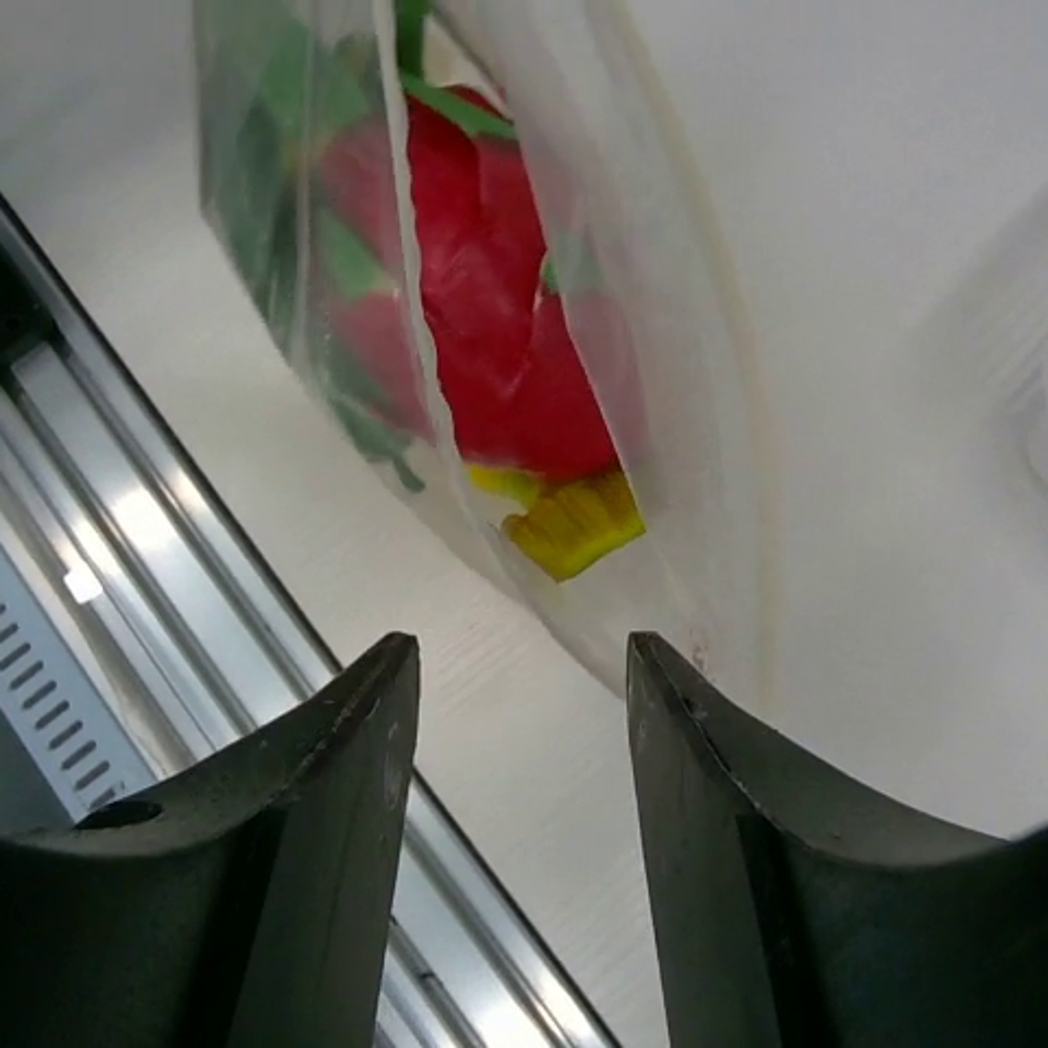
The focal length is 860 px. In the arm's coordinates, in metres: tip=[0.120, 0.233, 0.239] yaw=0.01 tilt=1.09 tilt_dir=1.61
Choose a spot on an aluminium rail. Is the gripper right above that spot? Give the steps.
Aluminium rail: at (105, 590)
Going straight down, the gripper lands at: (548, 689)
Offset right in the image: about -0.203 m
Offset up in the image: about 0.042 m
Image right, in the arm's axes = (cos(yaw), sin(yaw)) = (cos(0.01), sin(0.01)) = (1.000, 0.010)
Image up, in the arm's axes = (-sin(yaw), cos(yaw)) = (-0.010, 1.000)
Move = offset right * image right + offset up * image up = -0.203 * (1.000, 0.010) + 0.042 * (-0.010, 1.000) = (-0.203, 0.040) m
Goal = tip + move = (0.120, 0.233) + (-0.203, 0.040) = (-0.083, 0.273) m
Length of the move = sqrt((-0.203)^2 + 0.040^2) = 0.207 m
Lined up (within 0.02 m)? 0.207 >= 0.02, so no
